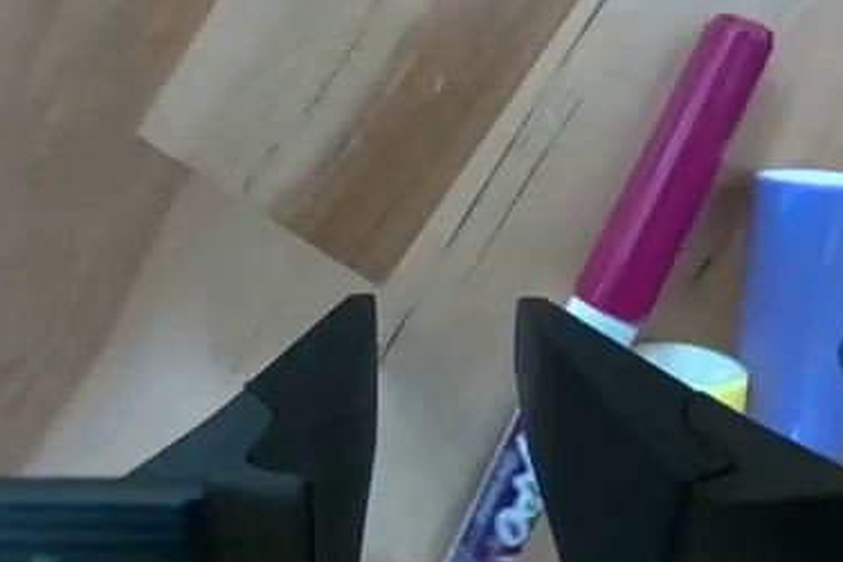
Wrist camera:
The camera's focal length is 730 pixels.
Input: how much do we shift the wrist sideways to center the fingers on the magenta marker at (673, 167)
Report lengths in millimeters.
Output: right 31 mm
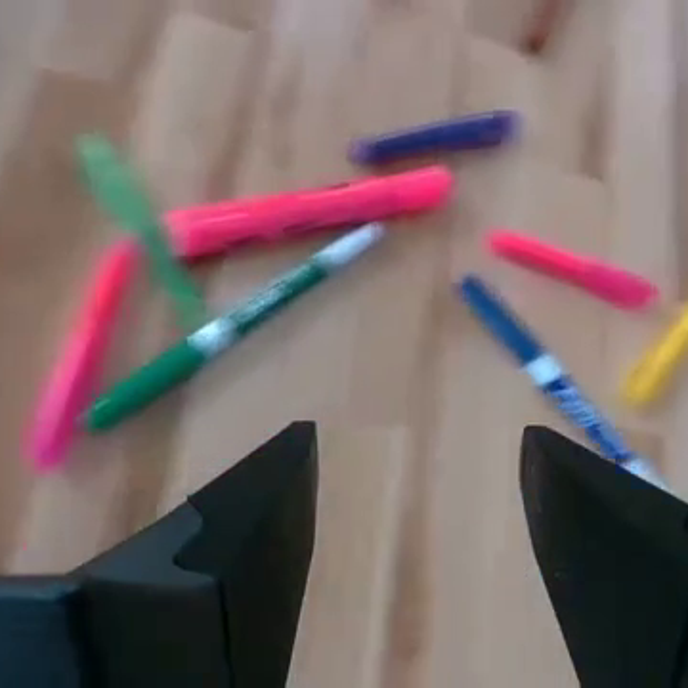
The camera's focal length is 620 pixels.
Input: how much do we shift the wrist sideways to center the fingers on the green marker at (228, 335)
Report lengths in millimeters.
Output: left 67 mm
